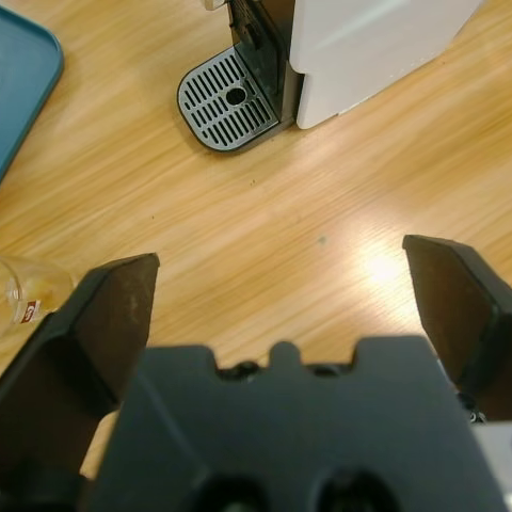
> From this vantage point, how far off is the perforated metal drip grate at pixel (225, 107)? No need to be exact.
12 inches
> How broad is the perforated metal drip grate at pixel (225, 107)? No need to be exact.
3 inches
